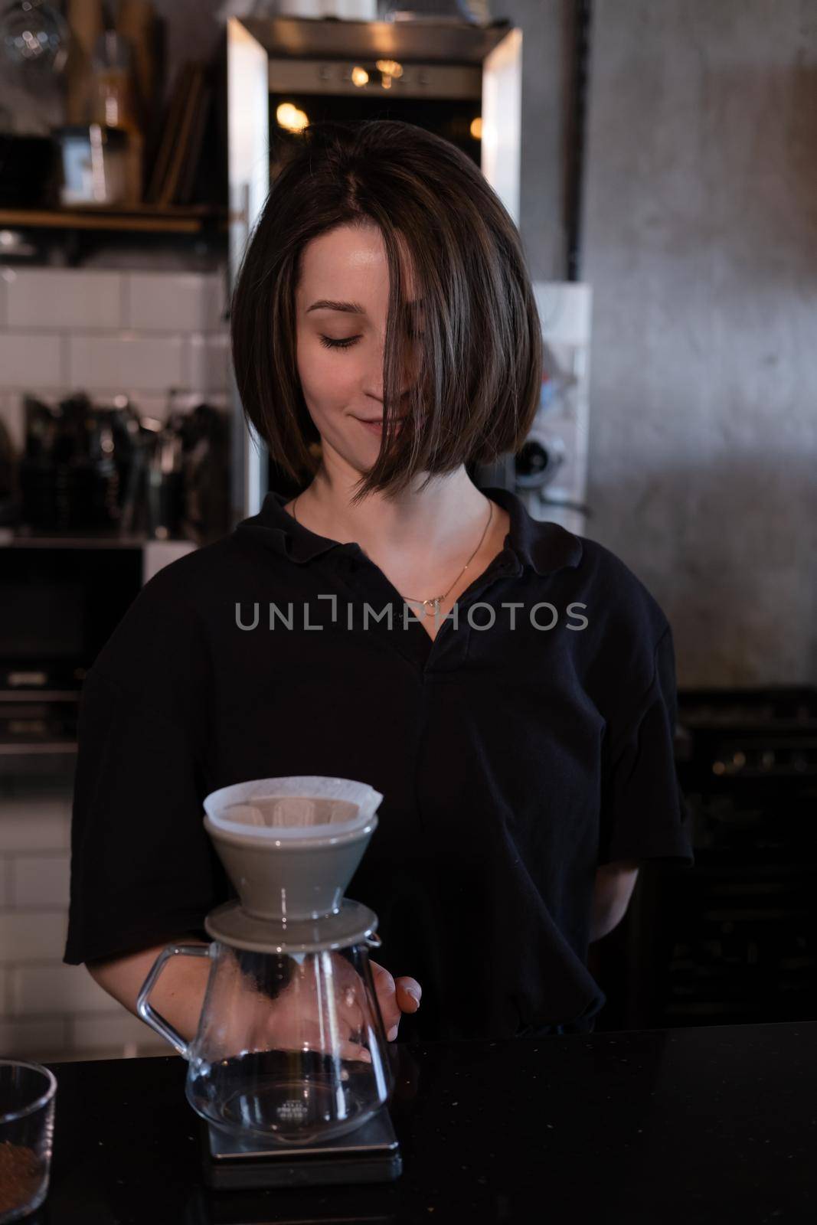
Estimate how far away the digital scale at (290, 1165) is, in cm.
81.1
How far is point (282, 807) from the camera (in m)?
0.819
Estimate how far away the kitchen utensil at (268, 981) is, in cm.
82.1
